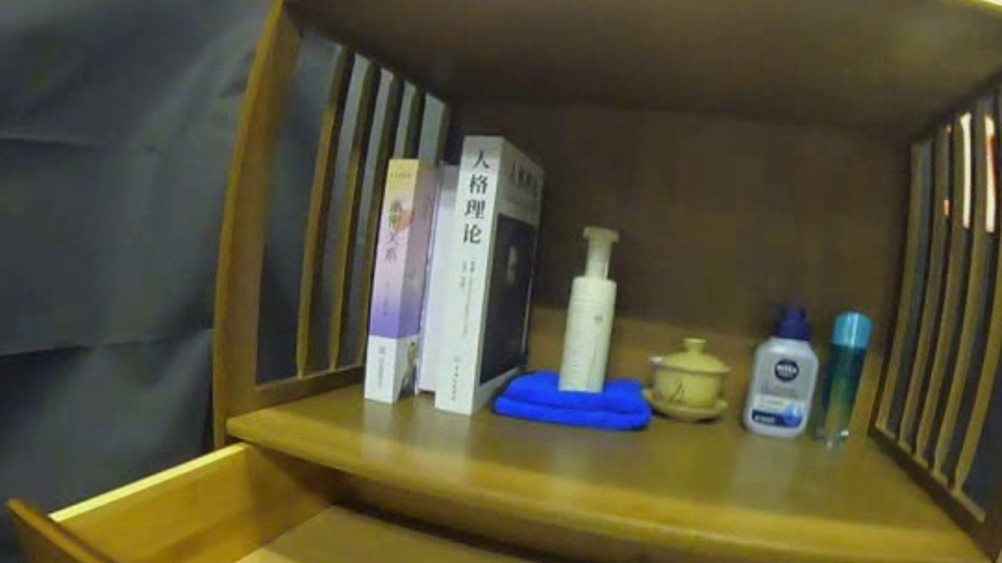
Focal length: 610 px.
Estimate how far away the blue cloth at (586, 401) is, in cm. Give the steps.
Physical size ≈ 12.9 cm
Opposite edges: (500, 393), (649, 408)
Apparent size = √((649 − 500)² + (408 − 393)²) = 150 px
Distance = focal length × physical size / apparent size = 610 × 12.9 / 150 = 52.5 cm
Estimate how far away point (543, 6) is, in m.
0.364
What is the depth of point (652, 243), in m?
0.636
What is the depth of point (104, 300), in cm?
74.0
